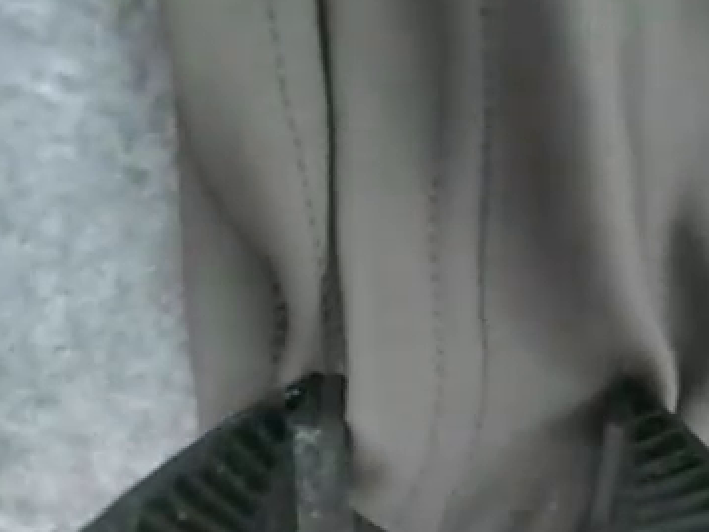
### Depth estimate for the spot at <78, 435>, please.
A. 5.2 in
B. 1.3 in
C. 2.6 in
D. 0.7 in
A

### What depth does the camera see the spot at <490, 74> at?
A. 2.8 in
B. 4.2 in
B

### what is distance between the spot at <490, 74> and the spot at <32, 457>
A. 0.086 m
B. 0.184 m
A

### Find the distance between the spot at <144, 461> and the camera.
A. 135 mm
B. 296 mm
A

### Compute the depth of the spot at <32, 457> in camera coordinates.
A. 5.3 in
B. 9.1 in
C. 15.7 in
A

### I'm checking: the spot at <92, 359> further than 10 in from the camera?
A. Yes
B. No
B

